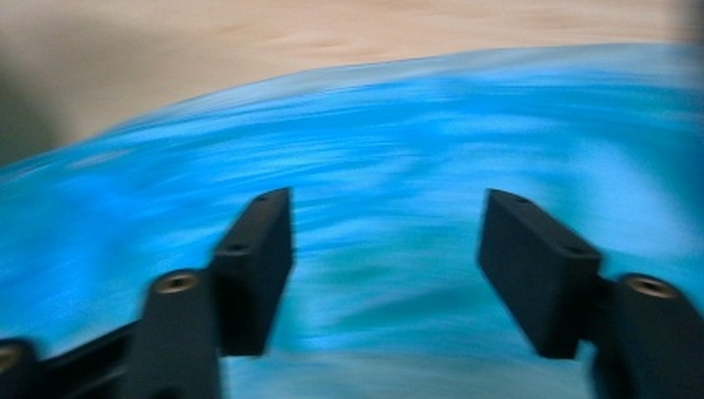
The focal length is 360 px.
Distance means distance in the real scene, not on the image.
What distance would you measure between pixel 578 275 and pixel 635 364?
1.9 cm

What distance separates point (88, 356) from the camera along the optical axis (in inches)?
2.39

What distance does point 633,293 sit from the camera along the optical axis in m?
0.062

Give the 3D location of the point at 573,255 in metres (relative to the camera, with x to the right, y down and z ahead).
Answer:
(0.042, 0.010, 0.067)

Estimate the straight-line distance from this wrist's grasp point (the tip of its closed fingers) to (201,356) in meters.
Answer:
0.071

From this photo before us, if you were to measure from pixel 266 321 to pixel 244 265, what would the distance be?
0.053ft

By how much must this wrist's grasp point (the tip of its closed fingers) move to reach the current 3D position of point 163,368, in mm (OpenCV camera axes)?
(-34, 16, -65)

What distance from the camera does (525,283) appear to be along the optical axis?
8.0 cm

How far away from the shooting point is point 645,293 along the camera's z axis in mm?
62

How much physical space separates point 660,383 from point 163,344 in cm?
6.6

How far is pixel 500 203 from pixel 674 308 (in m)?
0.039

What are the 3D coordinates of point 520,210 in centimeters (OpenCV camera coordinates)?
(4.1, 0.3, 8.6)

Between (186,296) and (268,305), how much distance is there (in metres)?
0.021

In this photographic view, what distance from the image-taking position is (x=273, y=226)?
83 millimetres

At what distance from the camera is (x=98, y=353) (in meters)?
0.061

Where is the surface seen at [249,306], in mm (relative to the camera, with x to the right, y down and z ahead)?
(-20, 21, 71)

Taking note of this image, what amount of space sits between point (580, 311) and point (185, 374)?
70 mm

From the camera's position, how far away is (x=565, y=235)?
74mm

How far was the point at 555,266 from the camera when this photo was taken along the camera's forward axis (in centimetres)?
6.9

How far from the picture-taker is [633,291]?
6.2 centimetres
